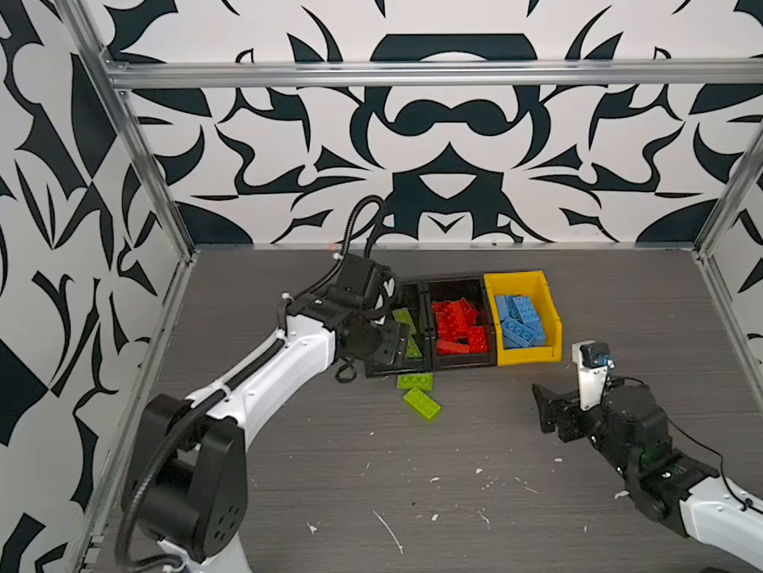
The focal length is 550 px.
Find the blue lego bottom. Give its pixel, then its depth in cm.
(523, 326), 105.1 cm
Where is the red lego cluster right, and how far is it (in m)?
(459, 331), 1.045 m
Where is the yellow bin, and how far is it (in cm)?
(532, 285), 110.7 cm
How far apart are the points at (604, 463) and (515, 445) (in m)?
0.24
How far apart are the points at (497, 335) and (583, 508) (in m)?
0.32
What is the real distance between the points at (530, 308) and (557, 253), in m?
0.28
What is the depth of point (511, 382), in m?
1.02
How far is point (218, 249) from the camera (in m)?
1.26
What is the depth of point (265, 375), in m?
0.54
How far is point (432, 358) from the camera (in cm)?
99.5
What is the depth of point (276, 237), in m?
1.27
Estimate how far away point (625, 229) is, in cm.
126.9
